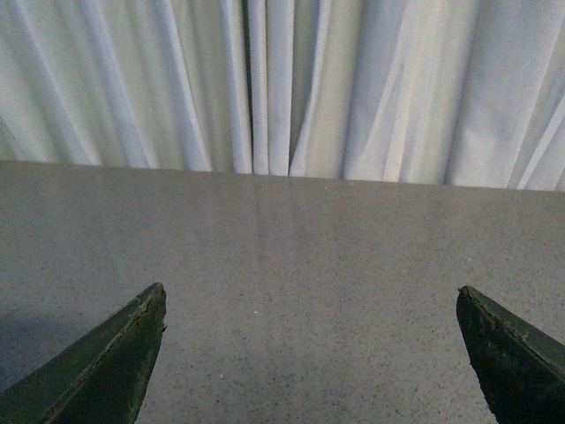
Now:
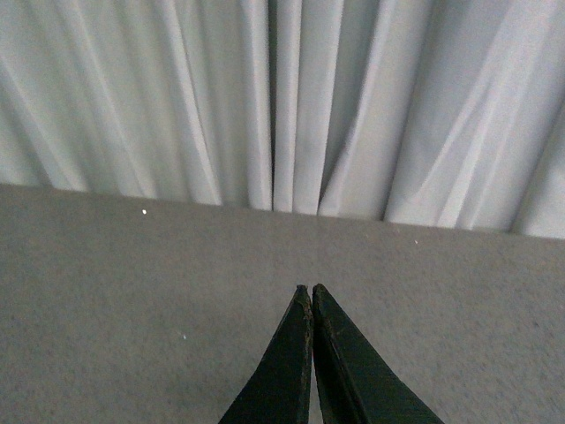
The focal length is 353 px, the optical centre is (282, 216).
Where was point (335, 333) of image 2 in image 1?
on the gripper
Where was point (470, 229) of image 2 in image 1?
[409, 181]
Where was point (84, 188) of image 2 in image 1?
[99, 163]
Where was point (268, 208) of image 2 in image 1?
[249, 172]
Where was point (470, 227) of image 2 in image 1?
[409, 180]
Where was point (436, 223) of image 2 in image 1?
[382, 177]
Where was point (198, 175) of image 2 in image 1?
[192, 147]
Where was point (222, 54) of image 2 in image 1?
[209, 48]
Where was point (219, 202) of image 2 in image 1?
[209, 169]
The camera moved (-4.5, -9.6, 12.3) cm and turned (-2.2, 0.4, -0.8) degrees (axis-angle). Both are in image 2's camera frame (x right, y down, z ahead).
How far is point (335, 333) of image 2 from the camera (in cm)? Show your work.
Match in image 1: it moves with the camera, so can't triangulate
Depth by eye ≈ 7.7 cm
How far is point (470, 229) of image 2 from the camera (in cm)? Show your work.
Match in image 1: (409, 181)
Lens distortion: small
Corrected for the turn = (409, 181) rotated by (2.2, -0.4, 0.8) degrees = (407, 169)
Parallax in x = 407 - 470 = -63 px
Pixels from centre = 407 - 282 = 125 px
Depth = (focal length × move right - pixels from centre × move ahead) / parallax = (353 × (-4.5) - 125 × 12.3) / (-63) = (-1588.5 - 1537.5) / (-63) = -3126 / (-63) = 49.6 cm
